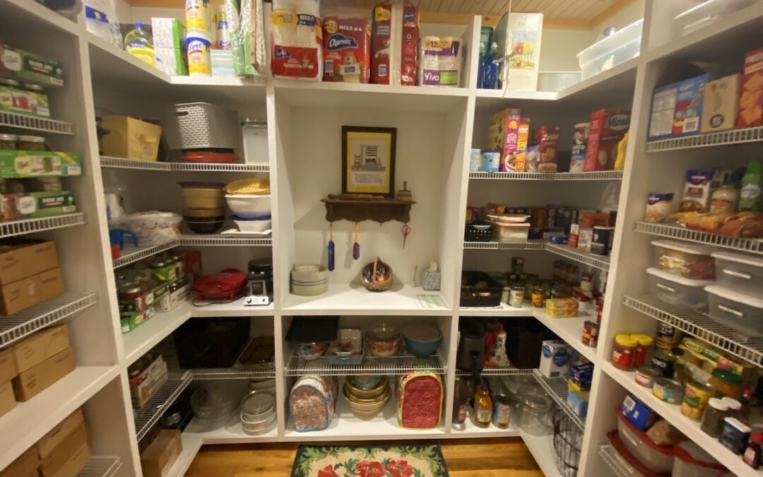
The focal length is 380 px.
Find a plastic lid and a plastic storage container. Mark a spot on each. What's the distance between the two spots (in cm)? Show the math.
Plastic lid: pixel (678, 278), depth ≈ 103.5 cm
Plastic storage container: pixel (611, 50), depth ≈ 131.5 cm
Offset across the image ≈ 75.5 cm
Depth offset = 131.5 − 103.5 = 28.0 cm
Distance = √(offset across the image² + depth offset²) = √(75.5² + 28.0²) = 80.5 cm
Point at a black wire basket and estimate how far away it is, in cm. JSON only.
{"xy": [566, 444], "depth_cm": 144.6}
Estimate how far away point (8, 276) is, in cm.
92.1
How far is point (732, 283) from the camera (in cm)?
94.3
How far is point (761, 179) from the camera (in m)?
0.902
